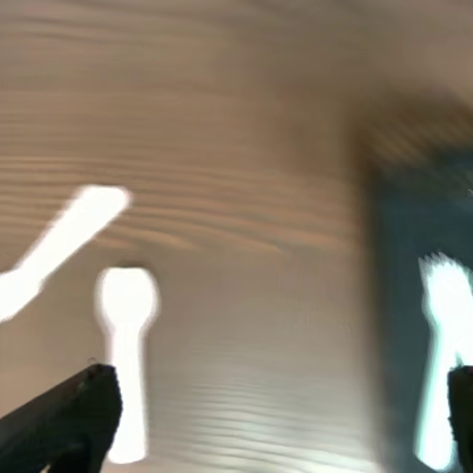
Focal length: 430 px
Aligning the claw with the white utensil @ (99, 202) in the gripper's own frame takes 16.1 cm left and 6.8 cm down.
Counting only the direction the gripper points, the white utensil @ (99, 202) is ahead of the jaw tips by 28.6 cm.
